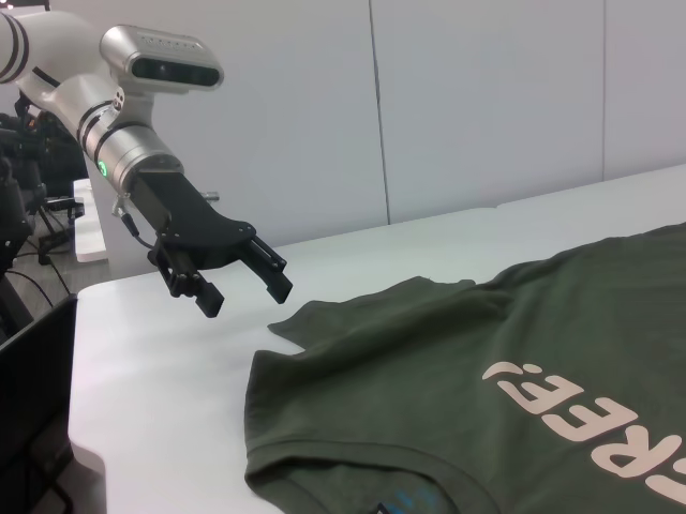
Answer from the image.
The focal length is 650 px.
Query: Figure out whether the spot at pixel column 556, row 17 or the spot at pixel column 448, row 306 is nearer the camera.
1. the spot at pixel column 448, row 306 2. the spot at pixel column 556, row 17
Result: 1
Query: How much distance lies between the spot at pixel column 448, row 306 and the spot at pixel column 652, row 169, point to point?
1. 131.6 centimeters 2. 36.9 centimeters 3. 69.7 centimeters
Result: 3
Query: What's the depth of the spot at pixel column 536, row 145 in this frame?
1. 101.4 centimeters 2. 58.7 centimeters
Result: 1
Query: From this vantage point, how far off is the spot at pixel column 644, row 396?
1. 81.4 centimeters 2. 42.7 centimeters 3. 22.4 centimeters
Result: 2
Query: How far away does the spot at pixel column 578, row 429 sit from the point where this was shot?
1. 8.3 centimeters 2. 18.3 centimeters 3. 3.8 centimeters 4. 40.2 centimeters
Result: 4
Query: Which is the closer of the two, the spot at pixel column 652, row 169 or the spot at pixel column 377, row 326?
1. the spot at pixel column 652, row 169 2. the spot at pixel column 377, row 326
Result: 2
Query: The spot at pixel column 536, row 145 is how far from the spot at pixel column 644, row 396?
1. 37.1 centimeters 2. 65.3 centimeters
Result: 2
